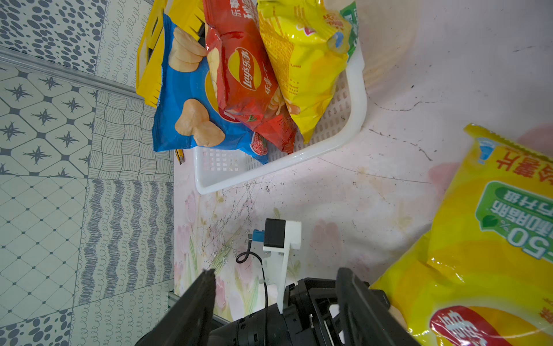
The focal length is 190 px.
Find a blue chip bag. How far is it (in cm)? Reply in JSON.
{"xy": [183, 85], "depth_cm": 25.0}
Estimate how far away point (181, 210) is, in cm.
71.0
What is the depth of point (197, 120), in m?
0.25
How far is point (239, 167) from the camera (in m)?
0.45
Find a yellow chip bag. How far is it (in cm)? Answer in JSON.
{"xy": [306, 33], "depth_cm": 14.1}
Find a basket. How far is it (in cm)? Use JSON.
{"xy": [223, 168], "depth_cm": 43.0}
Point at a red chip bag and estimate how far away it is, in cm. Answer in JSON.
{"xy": [250, 99], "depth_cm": 19.6}
